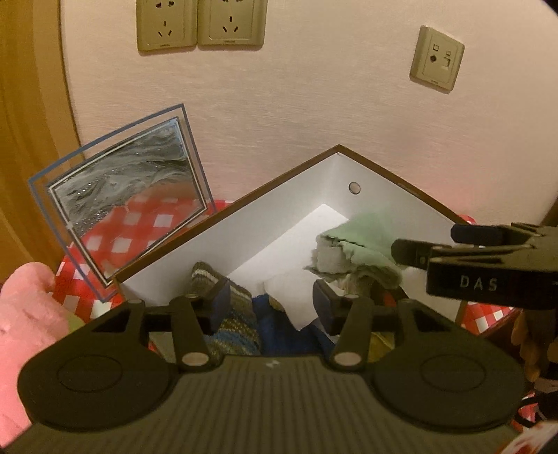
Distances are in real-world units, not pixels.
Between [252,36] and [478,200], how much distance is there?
55.9 centimetres

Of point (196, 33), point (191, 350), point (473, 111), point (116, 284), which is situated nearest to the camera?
point (191, 350)

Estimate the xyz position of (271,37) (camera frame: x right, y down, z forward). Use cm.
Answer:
(-0.3, -23.2, 26.9)

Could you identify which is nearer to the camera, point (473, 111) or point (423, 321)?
point (423, 321)

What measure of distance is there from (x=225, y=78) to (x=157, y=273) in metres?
0.257

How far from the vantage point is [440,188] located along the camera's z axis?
1.430 feet

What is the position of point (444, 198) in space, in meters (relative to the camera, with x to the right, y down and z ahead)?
(0.351, -0.049, 0.452)

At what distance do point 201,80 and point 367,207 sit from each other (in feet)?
0.999

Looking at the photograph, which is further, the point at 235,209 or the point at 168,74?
the point at 168,74

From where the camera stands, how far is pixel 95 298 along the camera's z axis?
0.889 feet

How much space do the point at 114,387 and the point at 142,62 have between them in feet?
1.224

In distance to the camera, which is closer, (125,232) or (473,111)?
(125,232)

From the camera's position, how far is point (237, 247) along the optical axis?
30.2 centimetres

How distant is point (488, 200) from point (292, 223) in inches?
19.11

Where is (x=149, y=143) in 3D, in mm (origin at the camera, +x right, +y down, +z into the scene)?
(-151, -95, 281)

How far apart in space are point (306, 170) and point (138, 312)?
0.911 feet

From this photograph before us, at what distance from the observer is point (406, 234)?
1.161 ft

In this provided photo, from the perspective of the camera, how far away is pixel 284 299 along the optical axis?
0.278 m

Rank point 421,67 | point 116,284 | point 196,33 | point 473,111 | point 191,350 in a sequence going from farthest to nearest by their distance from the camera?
point 473,111
point 421,67
point 196,33
point 116,284
point 191,350

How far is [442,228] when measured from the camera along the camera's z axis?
30.3 cm

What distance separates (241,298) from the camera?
266 mm

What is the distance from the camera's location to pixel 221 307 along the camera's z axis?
0.113 meters

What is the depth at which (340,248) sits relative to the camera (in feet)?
1.106
